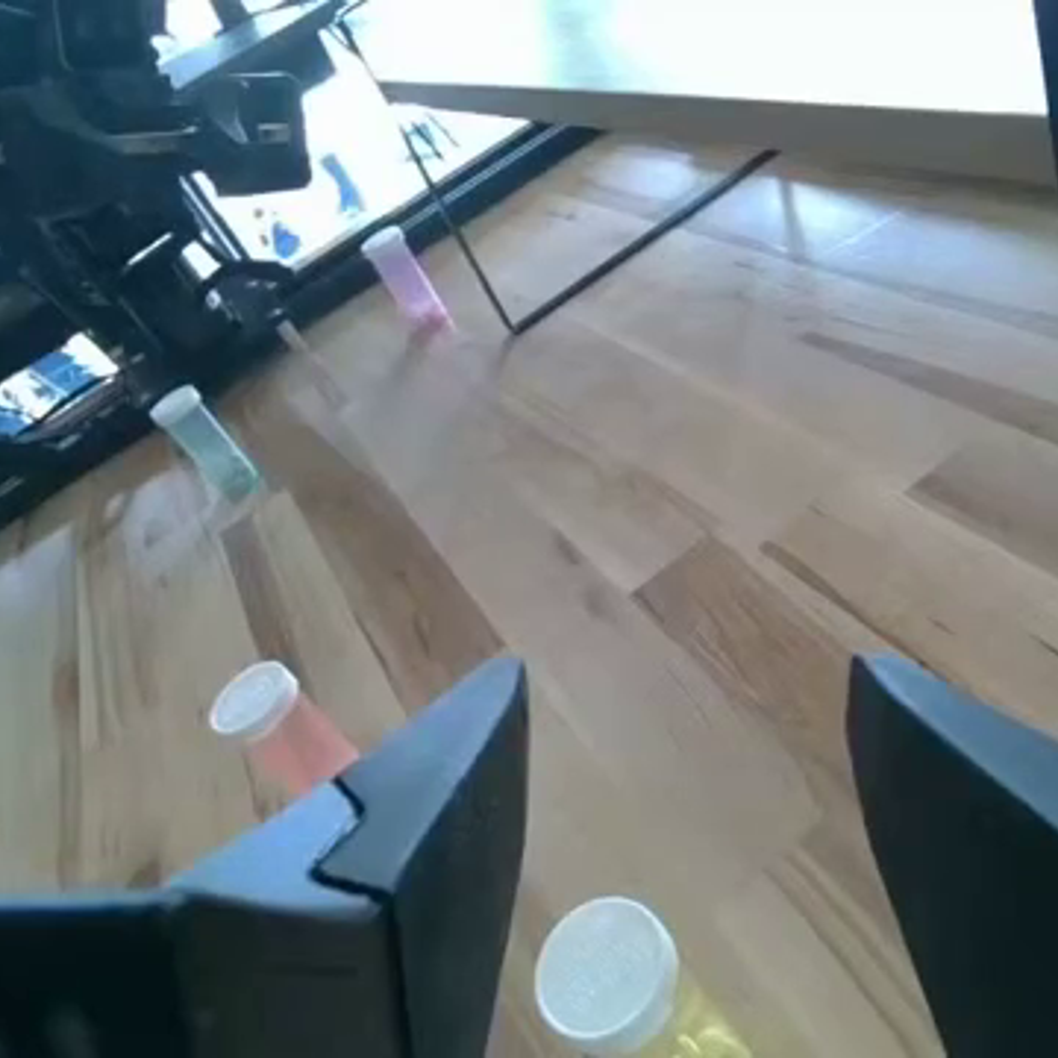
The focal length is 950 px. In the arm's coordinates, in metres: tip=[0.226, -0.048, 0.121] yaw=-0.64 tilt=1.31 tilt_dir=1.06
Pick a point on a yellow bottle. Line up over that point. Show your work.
Yellow bottle: pixel (609, 971)
Spot straight below the gripper: below the picture
Offset right in the picture ≈ -0.044 m
Offset up in the picture ≈ 0.012 m
Picture right, in the arm's axes = (cos(yaw), sin(yaw)) = (cos(-0.64), sin(-0.64)) = (0.802, -0.597)
Picture up, in the arm's axes = (-sin(yaw), cos(yaw)) = (0.597, 0.802)
Move = offset right * picture right + offset up * picture up = -0.044 * (0.802, -0.597) + 0.012 * (0.597, 0.802) = (-0.028, 0.036) m
Target = tip + move = (0.226, -0.048) + (-0.028, 0.036) = (0.198, -0.012) m
Length of the move = sqrt((-0.028)^2 + 0.036^2) = 0.046 m
Already lined up (within 0.02 m)? 0.046 >= 0.02, so no
